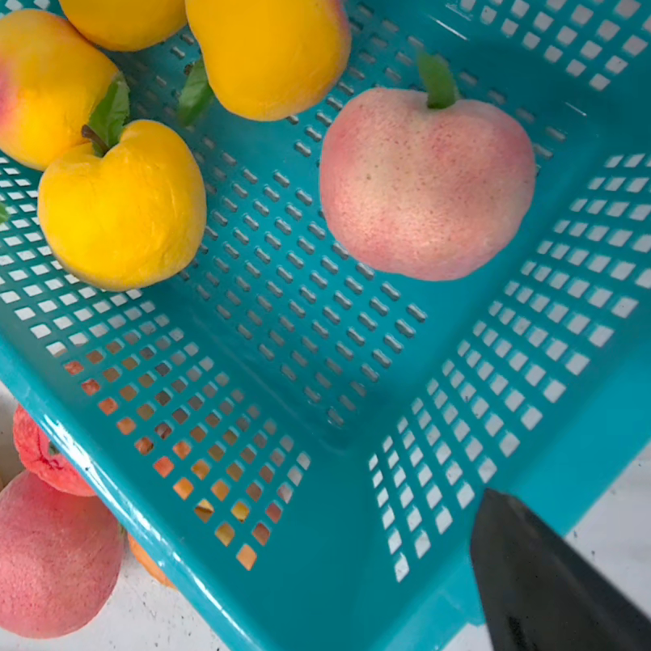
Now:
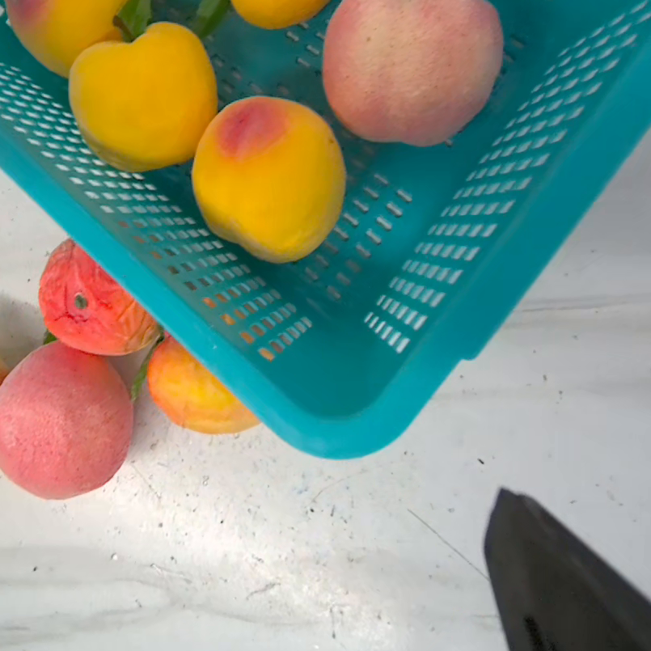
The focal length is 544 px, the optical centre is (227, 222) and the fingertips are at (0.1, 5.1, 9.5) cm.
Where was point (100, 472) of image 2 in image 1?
[85, 614]
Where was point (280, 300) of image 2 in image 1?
[277, 432]
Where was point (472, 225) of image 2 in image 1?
[507, 389]
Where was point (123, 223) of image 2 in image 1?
[90, 384]
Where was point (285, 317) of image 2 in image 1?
[284, 457]
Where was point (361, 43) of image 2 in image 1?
[359, 180]
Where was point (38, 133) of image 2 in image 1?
out of view
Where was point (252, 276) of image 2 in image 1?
[247, 404]
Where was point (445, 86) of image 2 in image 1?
[460, 238]
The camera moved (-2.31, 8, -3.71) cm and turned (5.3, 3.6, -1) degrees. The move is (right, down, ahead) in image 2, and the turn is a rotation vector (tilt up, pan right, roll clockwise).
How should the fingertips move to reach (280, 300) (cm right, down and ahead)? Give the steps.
In image 1: (277, 432)
Lens distortion: small
Corrected for the turn = (277, 432) rotated by (-5.3, -3.6, 1) degrees = (240, 492)
Disparity in y = 492 - 300 = 192 px
Pixels from centre = 492 - 222 = 270 px
Depth = (focal length × move down - pixels from centre × move ahead) / disparity = (544 × 8 - 270 × (-3.71)) / 192 = (4352 - (-1001.7)) / 192 = 5353.7 / 192 = 27.9 cm
Right of the camera ≈ 2.7 cm
Down from the camera ≈ 3.7 cm
From the fingertips = (right, down, depth) - fingertips = (2.7, 3.7, 27.9) - (0.1, 5.1, 9.5) = (2.6, -1.4, 18.4) cm
Is that point where the fingertips would close? no
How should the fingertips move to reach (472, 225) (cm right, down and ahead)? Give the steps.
In image 1: (507, 389)
Lens distortion: small
Corrected for the turn = (507, 389) rotated by (-5.3, -3.6, 1) degrees = (470, 445)
Disparity in y = 445 - 225 = 220 px
Pixels from centre = 445 - 222 = 223 px
Depth = (focal length × move down - pixels from centre × move ahead) / disparity = (544 × 8 - 223 × (-3.71)) / 220 = (4352 - (-827.33)) / 220 = 5179.33 / 220 = 23.5 cm
Right of the camera = (x - centre x) × depth / focal length = (472 - 227) × 23.5 / 544 = 10.6 cm
Down from the camera = (y - centre y) × depth / focal length = (225 - 222) × 23.5 / 544 = 0.1 cm
From the fingertips = (right, down, depth) - fingertips = (10.6, 0.1, 23.5) - (0.1, 5.1, 9.5) = (10.5, -5.0, 14.0) cm
Is that point where the fingertips would close? no
